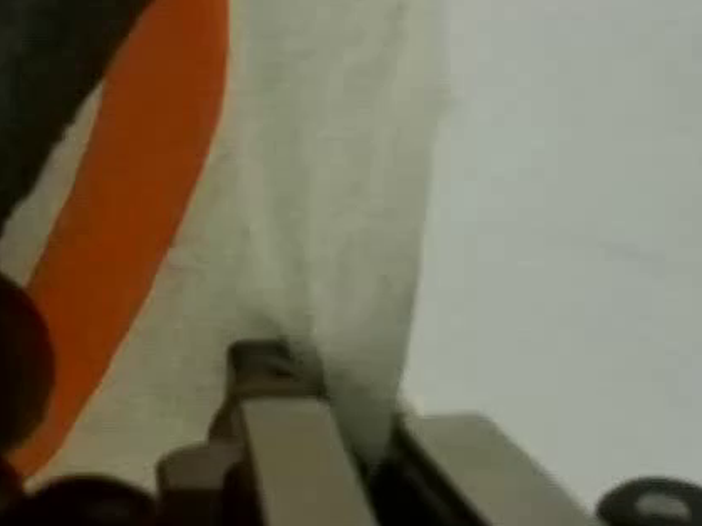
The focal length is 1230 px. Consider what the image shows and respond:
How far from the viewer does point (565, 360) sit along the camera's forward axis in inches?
9.19

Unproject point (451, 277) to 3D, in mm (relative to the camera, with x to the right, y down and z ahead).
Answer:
(17, 2, 228)

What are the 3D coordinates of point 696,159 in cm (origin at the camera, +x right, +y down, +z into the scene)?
(5.6, -1.7, 22.4)

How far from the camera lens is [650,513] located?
5.24 inches

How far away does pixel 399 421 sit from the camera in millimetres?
147

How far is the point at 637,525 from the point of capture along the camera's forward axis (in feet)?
0.434

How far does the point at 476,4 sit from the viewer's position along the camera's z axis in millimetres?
215

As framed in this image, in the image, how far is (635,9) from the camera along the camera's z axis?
217mm

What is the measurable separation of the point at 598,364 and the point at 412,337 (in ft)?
0.107

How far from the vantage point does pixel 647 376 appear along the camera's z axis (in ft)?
0.770

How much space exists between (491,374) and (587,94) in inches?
2.06

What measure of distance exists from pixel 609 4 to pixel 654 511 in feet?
0.353

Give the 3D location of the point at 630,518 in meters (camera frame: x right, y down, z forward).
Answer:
(0.027, 0.026, 0.135)

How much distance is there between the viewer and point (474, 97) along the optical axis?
22.0 centimetres

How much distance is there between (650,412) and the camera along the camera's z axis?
0.776ft
